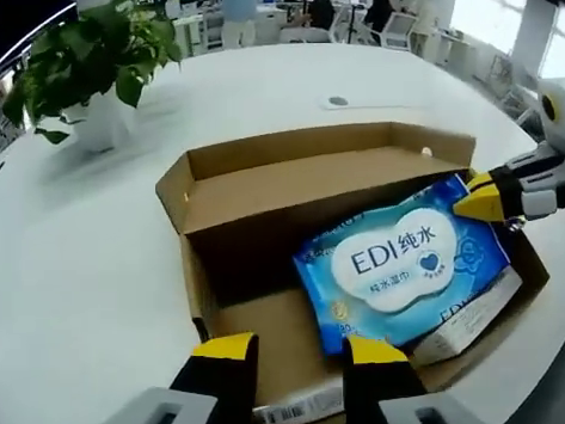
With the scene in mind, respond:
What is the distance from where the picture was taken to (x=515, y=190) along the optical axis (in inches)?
5.28

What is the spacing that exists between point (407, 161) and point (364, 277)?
6.37 inches

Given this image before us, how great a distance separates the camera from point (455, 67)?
2.954 meters

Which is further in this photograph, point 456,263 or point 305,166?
point 305,166

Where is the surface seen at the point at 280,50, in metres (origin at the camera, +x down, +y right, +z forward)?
(-0.578, -0.019, 0.769)

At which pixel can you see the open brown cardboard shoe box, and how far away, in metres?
[265, 202], 0.196 metres

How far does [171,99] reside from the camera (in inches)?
20.62

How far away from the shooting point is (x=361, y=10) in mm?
2444

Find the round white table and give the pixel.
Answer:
(62, 268)

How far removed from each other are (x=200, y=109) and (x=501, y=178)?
51.7cm

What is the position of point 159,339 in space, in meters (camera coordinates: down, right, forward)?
(0.121, -0.121, 0.200)

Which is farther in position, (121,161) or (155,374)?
(121,161)

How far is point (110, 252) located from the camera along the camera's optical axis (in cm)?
26.1

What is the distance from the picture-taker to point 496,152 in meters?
0.403

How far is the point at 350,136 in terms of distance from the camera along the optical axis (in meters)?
0.333

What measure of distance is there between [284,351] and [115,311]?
0.613 ft

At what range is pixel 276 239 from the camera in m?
0.202

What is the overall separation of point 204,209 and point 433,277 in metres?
0.193

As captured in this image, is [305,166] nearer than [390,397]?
No
